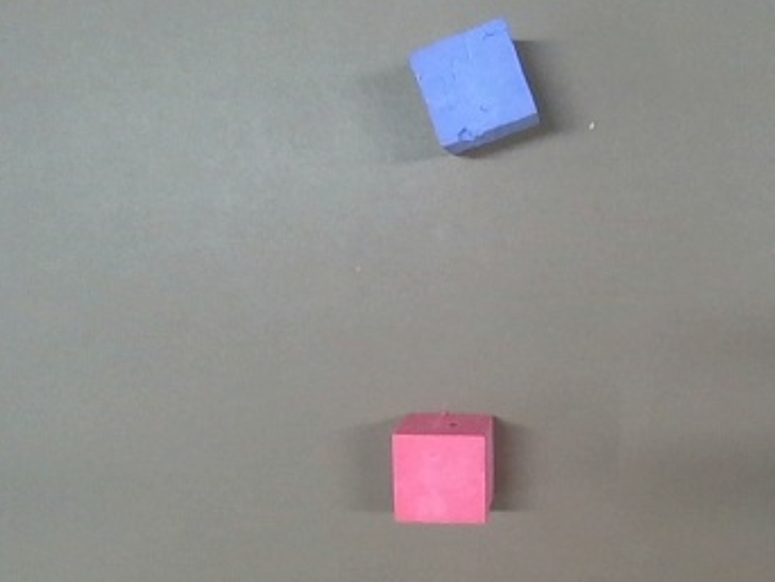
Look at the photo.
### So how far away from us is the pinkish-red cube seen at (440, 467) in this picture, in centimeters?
56.2 cm.

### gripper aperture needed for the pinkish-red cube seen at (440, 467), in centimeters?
6.5 cm.

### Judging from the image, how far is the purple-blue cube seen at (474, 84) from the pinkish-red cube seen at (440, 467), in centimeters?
23.6 cm.

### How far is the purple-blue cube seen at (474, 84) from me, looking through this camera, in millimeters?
519 mm.

